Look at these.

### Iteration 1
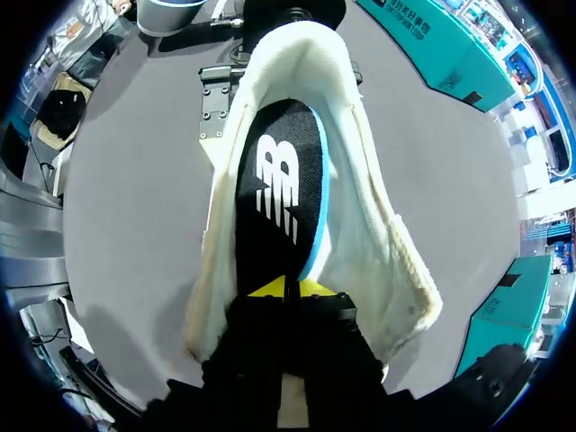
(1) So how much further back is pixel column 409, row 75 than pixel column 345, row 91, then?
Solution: Approximately 146 millimeters
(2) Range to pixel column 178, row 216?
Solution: Approximately 149 millimeters
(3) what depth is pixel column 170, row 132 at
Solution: Approximately 159 millimeters

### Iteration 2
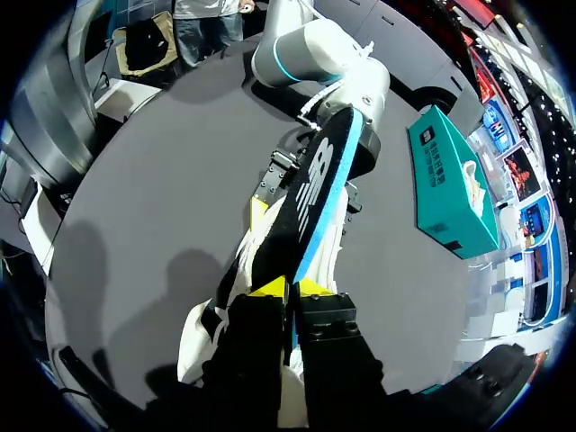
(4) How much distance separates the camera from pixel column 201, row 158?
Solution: Approximately 251 millimeters
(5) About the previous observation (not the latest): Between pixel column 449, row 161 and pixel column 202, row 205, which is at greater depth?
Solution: Pixel column 449, row 161

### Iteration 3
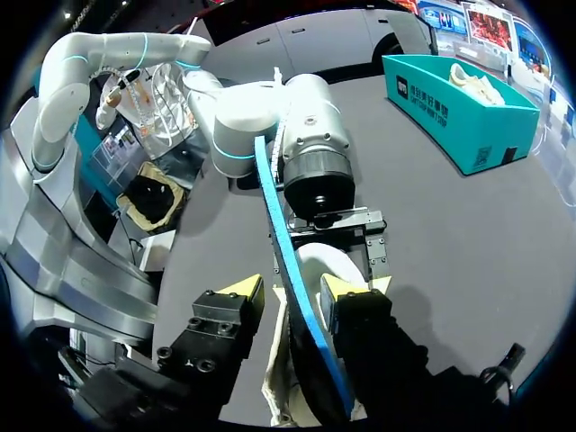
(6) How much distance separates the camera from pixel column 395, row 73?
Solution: Approximately 342 millimeters

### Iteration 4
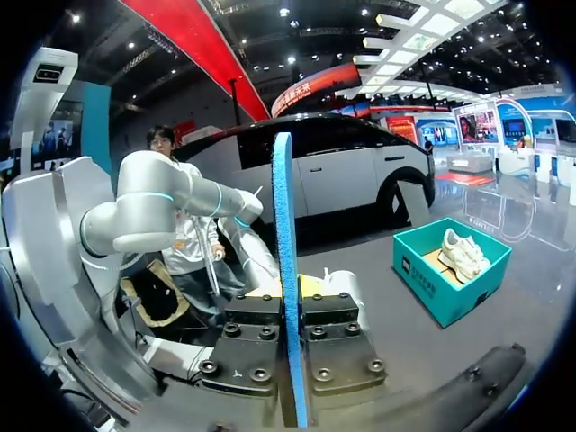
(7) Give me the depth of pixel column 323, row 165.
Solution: Approximately 2463 millimeters
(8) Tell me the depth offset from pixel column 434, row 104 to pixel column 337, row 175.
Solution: Approximately -2975 millimeters
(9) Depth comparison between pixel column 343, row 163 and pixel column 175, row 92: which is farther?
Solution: Pixel column 175, row 92
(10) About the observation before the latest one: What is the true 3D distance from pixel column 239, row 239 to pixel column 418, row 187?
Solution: Approximately 309 millimeters
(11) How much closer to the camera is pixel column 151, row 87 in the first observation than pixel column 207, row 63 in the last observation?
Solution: 3704 millimeters
